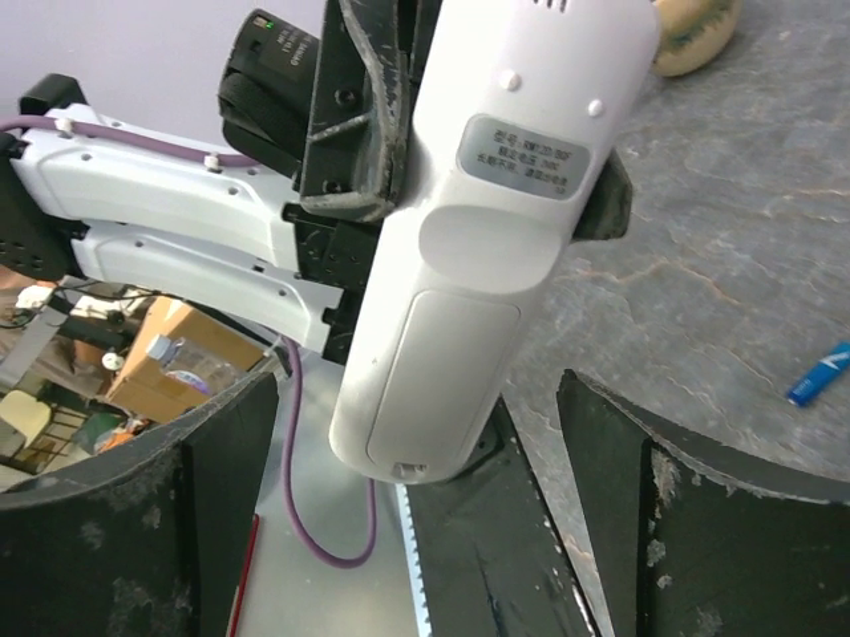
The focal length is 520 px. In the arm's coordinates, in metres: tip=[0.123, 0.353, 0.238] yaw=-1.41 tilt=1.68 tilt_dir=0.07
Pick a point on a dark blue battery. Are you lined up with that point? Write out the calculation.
Dark blue battery: at (833, 364)
Going straight down, the gripper lands at: (414, 382)
Gap right in the picture ≈ 0.109 m
Gap up in the picture ≈ 0.087 m
Picture right, in the arm's axes = (cos(yaw), sin(yaw)) = (cos(-1.41), sin(-1.41)) = (0.160, -0.987)
Picture up, in the arm's axes = (-sin(yaw), cos(yaw)) = (0.987, 0.160)
Move = gap right × picture right + gap up × picture up = 0.109 × (0.160, -0.987) + 0.087 × (0.987, 0.160) = (0.103, -0.094) m
Target = tip + move = (0.123, 0.353) + (0.103, -0.094) = (0.226, 0.259) m
Length of the move = √(0.103² + (-0.094)²) = 0.139 m
Lined up (within 0.02 m)? 0.139 ≥ 0.02, so no
